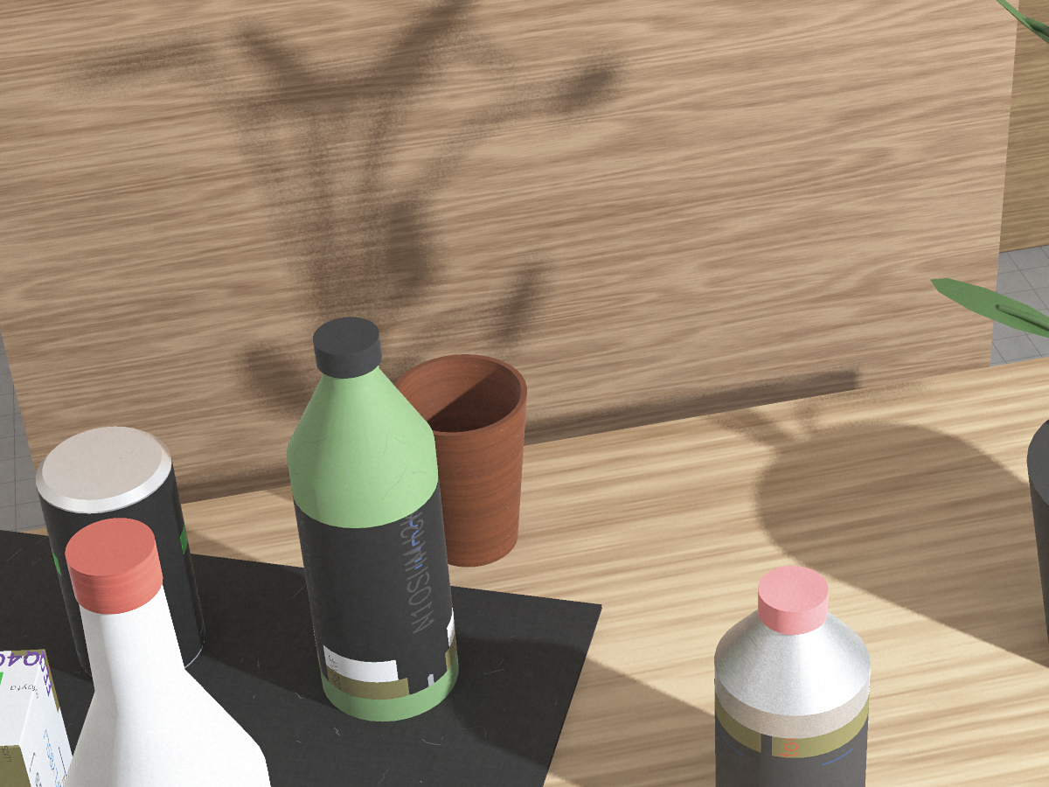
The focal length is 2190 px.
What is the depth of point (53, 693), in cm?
103.9
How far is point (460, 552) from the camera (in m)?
1.169
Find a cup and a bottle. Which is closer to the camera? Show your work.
Cup: pixel (475, 455), depth ≈ 112.1 cm
Bottle: pixel (791, 691), depth ≈ 93.8 cm
Compare the depths: 93.8 < 112.1
Closer to the camera: bottle
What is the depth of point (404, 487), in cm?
100.3
